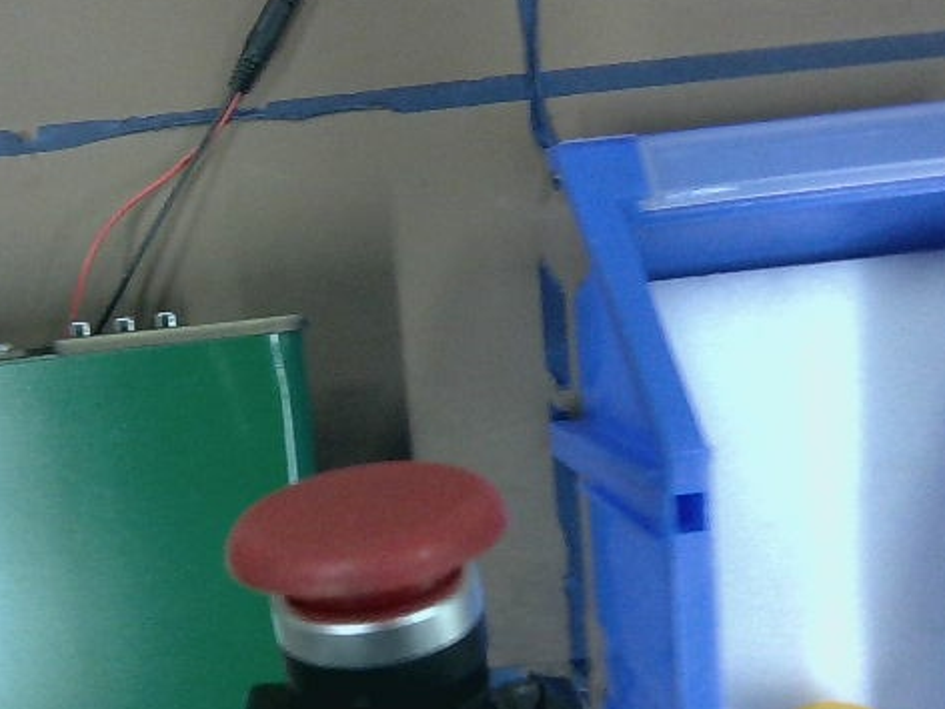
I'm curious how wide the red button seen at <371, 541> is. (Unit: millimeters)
40 mm.
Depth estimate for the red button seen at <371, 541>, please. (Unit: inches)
5.1 in.
